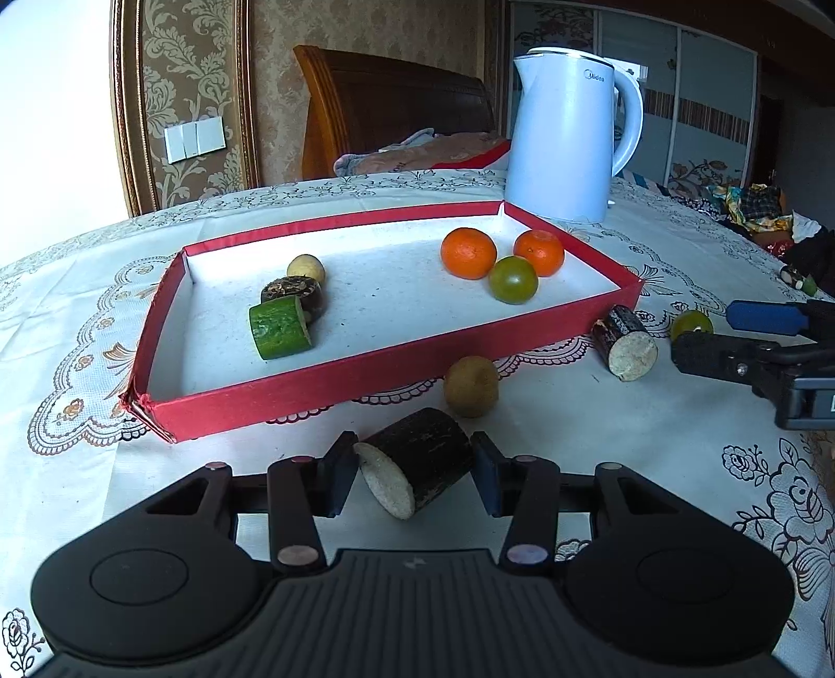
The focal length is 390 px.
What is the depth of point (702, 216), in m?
0.608
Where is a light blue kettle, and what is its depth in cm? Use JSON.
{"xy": [563, 166], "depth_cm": 42.5}
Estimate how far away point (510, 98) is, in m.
3.087
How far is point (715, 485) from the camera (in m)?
0.141
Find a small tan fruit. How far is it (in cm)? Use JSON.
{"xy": [470, 382], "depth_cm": 17.7}
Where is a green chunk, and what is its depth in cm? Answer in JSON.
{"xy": [276, 323], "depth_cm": 20.0}
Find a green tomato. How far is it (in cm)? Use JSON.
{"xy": [514, 281], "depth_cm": 25.3}
